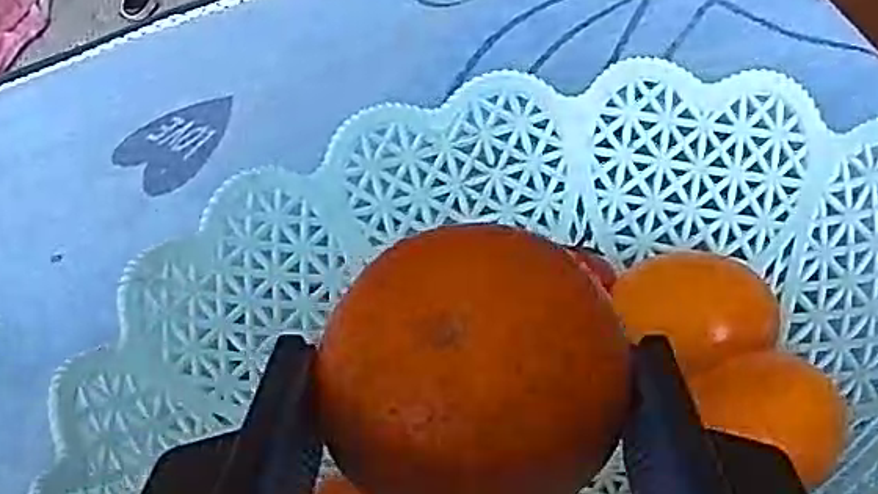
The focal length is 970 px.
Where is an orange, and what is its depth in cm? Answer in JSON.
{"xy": [471, 358], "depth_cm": 10.3}
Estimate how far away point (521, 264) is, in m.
0.11
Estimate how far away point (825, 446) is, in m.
0.19
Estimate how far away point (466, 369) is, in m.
0.10
